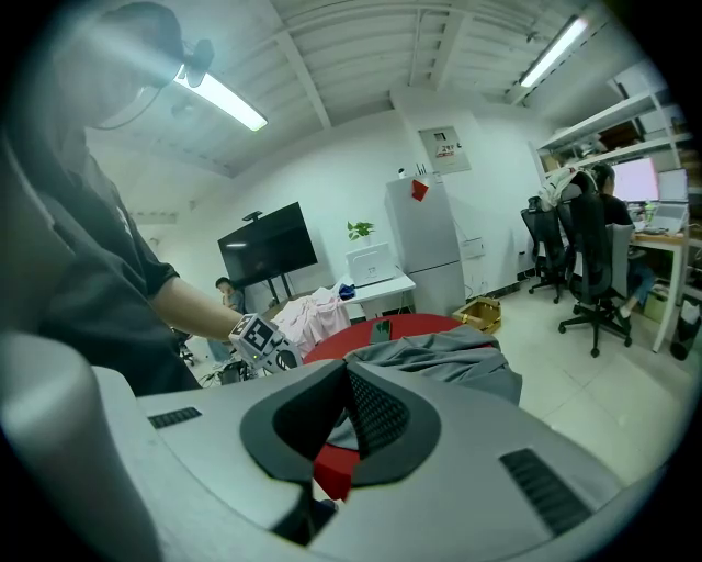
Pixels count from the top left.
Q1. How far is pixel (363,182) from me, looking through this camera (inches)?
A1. ~71.2in

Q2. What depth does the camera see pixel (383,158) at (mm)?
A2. ~1698mm

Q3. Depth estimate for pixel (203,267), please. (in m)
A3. ~2.430m

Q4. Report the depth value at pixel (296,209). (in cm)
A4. ~165.2cm

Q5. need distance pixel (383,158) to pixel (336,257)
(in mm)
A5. ~1349mm

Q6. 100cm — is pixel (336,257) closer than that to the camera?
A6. No

